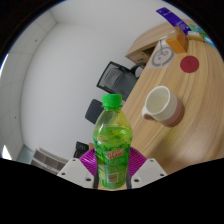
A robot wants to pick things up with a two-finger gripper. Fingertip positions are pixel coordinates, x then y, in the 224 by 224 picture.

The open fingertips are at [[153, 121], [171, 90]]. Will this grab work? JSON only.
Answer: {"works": true}

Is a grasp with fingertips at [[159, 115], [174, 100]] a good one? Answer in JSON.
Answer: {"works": false, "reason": "too_narrow"}

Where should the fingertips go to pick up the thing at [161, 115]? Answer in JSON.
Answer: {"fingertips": [[152, 120], [174, 90]]}

